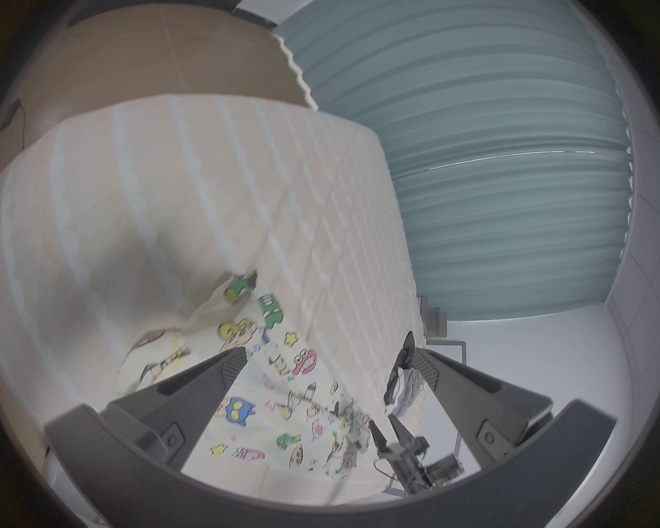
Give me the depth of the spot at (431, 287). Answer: 165.5 centimetres
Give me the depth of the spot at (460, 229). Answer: 120.8 centimetres
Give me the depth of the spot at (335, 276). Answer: 39.6 centimetres
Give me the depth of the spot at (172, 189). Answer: 14.6 centimetres
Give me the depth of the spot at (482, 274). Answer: 131.1 centimetres
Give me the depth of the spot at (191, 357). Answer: 13.2 centimetres
